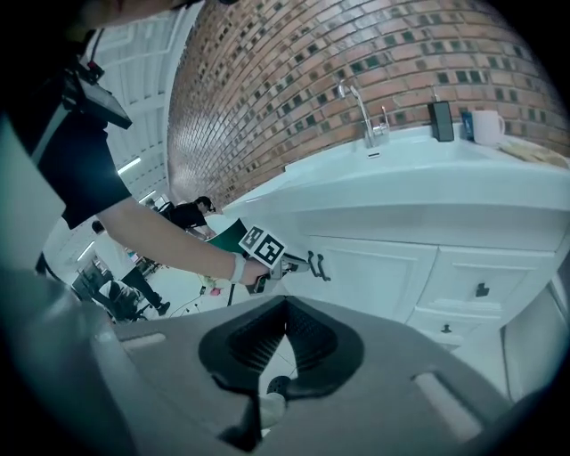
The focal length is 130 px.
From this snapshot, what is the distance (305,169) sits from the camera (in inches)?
26.96

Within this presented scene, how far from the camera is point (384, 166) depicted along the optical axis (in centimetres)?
38.0

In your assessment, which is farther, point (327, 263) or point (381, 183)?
point (327, 263)

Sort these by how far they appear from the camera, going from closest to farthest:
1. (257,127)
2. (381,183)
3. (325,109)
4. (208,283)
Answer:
(381,183) < (325,109) < (257,127) < (208,283)

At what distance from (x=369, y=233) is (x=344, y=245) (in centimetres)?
7.3

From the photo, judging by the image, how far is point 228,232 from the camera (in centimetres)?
148.5

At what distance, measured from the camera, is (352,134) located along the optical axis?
1.593 feet

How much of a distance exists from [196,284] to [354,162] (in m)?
2.14

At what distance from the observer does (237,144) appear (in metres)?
0.94

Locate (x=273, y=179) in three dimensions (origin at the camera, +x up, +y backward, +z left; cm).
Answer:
(27.4, -70.2, 6.4)

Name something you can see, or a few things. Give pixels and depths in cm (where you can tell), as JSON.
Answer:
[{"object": "handles", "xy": [320, 266], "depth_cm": 38.5}, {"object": "white mug", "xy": [487, 126]}, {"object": "dark bottle", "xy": [440, 121]}, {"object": "faucet", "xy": [370, 133], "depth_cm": 39.2}]

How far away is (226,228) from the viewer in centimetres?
149.2

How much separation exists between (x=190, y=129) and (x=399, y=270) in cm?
210.4

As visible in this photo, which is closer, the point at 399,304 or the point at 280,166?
the point at 399,304

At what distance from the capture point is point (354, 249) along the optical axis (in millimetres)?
290

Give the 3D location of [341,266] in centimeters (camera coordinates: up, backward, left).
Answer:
(-10.2, -35.3, -15.6)

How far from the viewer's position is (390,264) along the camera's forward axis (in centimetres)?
24.5

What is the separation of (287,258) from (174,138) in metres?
2.73
